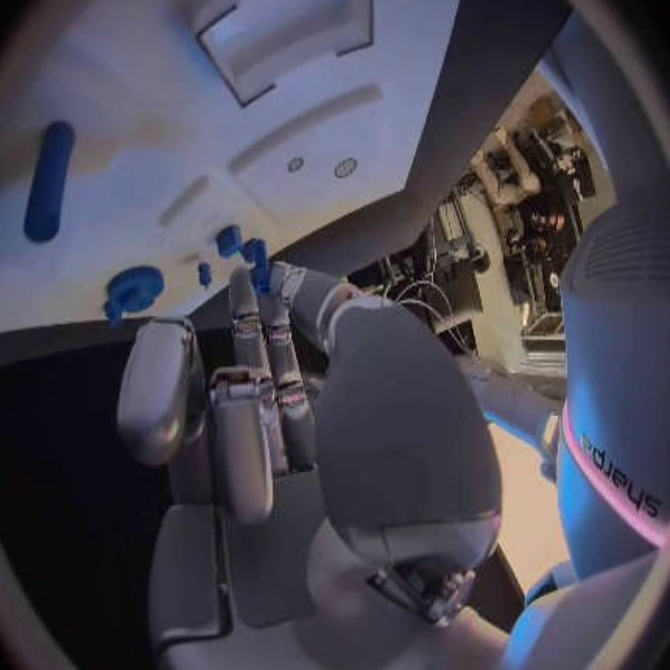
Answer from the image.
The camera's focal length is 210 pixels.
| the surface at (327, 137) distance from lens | 0.130 m. |
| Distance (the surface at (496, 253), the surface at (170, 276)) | 3.309 m. |
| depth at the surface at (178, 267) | 0.184 m. |
